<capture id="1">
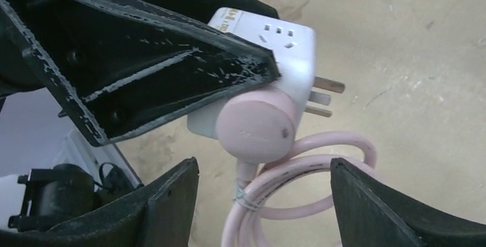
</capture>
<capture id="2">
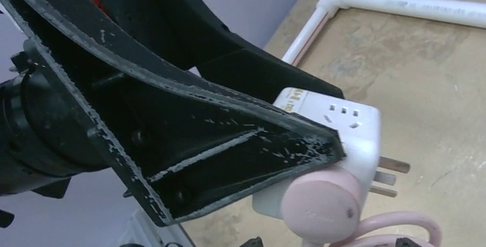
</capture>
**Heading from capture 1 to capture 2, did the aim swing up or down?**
up

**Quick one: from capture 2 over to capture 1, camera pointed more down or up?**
down

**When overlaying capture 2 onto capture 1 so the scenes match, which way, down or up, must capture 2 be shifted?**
up

